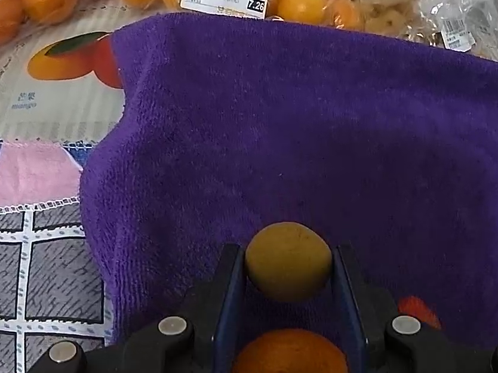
To hide the part of the purple towel at (353, 137), which half of the photo should you cover, the right or left?
Answer: Right.
If you stood in front of the camera looking at it, would the purple towel at (353, 137) be on your left?
Answer: Yes.
